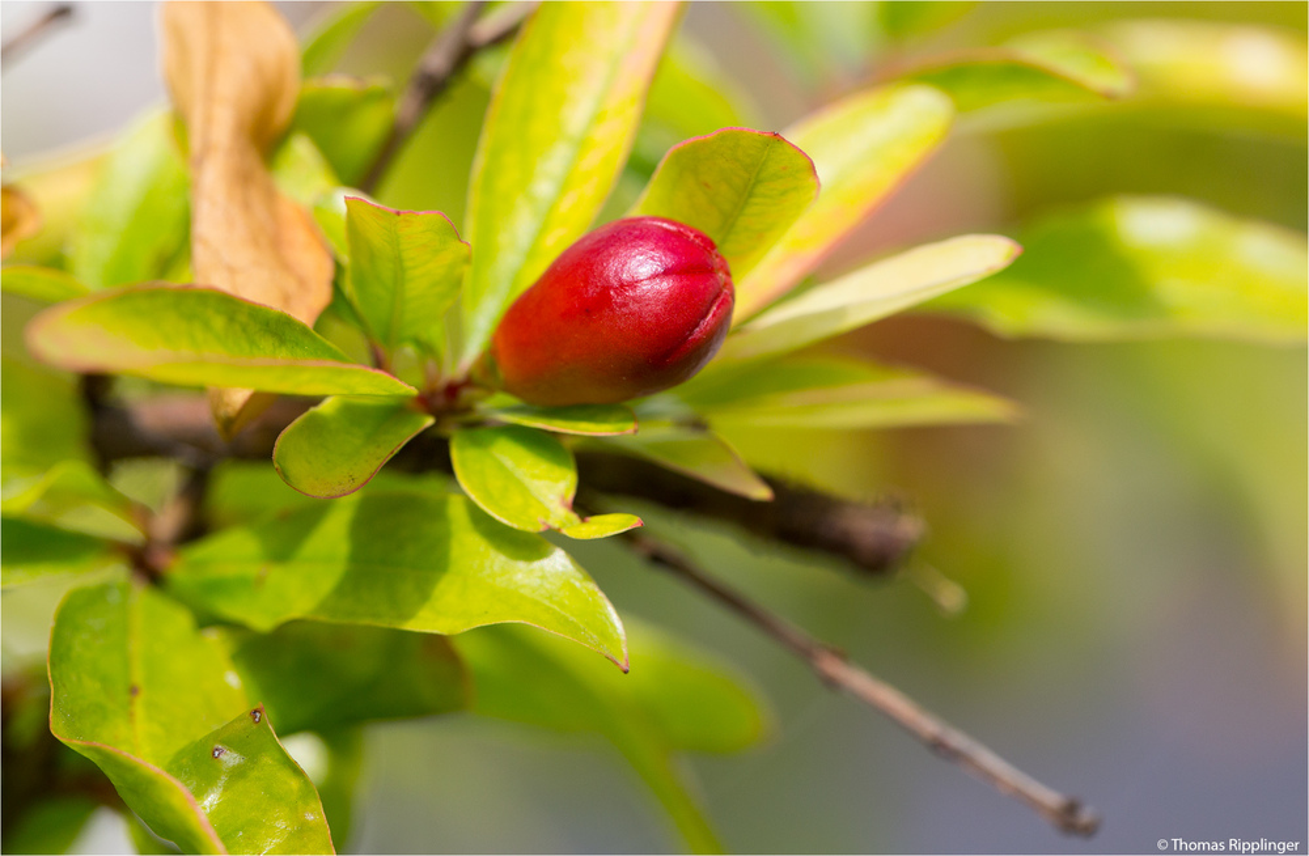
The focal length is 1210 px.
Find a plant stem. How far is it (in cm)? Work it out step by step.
Location: (881, 696)
Endpoints: (626, 535), (1093, 830)
Size in the image = sqrt((1093 - 626)**2 + (830 - 535)**2) = 552 px
Actual size ~ 4.4 cm
Distance from the camera = focal length * actual size / size in the image = 1210 * 4.4 / 552 = 9.6 cm
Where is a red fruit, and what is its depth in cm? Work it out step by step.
Location: (617, 317)
Endpoints: (499, 372), (724, 262)
Size in the image = sqrt((724 - 499)**2 + (372 - 262)**2) = 250 px
Actual size ~ 1.6 cm
Distance from the camera = focal length * actual size / size in the image = 1210 * 1.6 / 250 = 7.7 cm
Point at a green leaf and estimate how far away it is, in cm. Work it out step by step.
Location: (395, 571)
Endpoints: (179, 555), (596, 587)
Size in the image = sqrt((596 - 179)**2 + (587 - 555)**2) = 418 px
Actual size ~ 2.8 cm
Distance from the camera = focal length * actual size / size in the image = 1210 * 2.8 / 418 = 8.1 cm
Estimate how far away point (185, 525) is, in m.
0.10
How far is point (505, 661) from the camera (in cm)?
12.0
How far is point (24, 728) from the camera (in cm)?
10.3
